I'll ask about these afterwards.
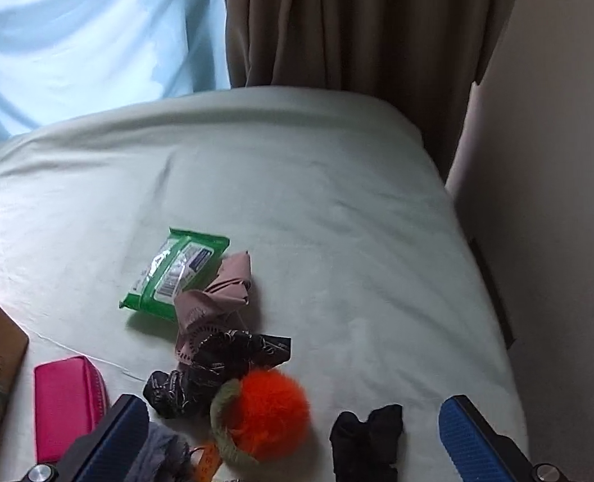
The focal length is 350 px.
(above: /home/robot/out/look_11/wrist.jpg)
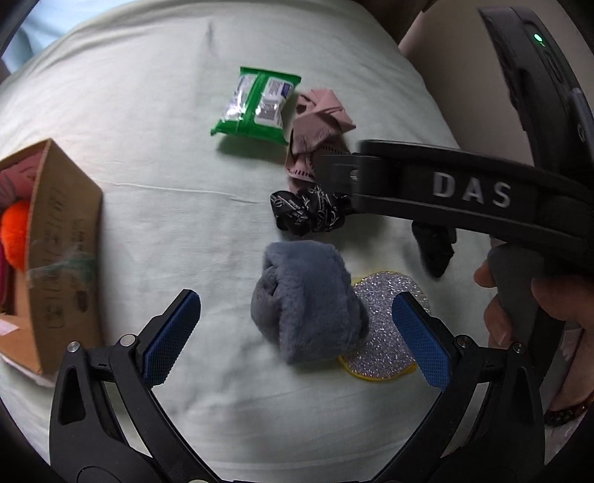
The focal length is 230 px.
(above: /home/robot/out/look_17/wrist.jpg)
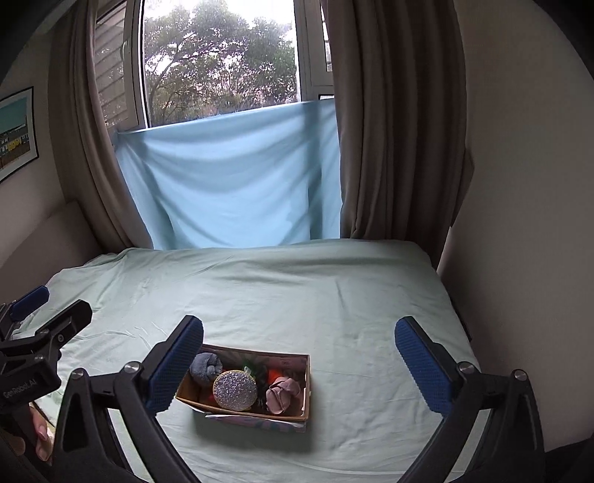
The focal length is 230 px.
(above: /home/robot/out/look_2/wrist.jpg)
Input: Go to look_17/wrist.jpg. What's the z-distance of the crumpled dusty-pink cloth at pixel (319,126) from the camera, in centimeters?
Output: 18.1 cm
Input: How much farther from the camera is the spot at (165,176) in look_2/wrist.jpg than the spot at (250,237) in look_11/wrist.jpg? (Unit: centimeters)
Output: 65.7 cm
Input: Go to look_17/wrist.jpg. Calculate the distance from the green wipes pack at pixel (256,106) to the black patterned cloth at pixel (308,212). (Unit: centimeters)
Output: 11.9 cm
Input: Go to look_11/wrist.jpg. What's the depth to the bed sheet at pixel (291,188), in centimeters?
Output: 46.0 cm
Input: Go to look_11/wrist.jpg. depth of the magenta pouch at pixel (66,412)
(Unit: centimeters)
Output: 20.5 cm
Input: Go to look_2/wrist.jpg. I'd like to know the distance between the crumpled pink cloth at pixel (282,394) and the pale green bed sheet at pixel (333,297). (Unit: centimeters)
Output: 39.7 cm
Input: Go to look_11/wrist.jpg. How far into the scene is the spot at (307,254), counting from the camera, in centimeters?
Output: 37.5 cm
